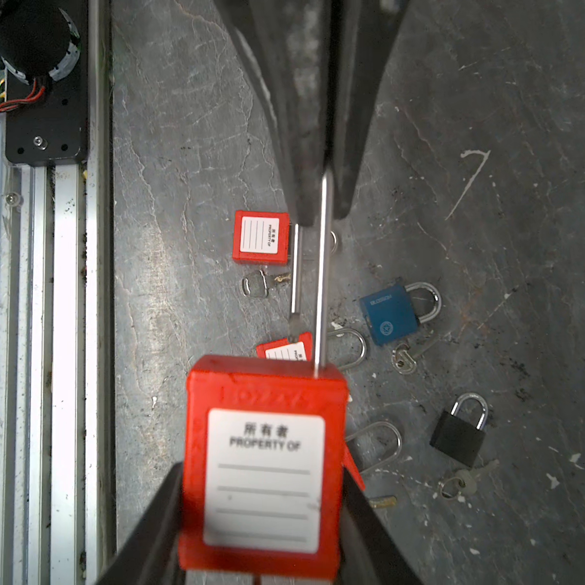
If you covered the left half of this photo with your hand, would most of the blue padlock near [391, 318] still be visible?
Yes.
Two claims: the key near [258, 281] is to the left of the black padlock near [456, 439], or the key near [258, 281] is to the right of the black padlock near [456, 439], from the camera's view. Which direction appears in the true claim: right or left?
Left.
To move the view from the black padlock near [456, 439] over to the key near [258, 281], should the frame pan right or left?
Left.
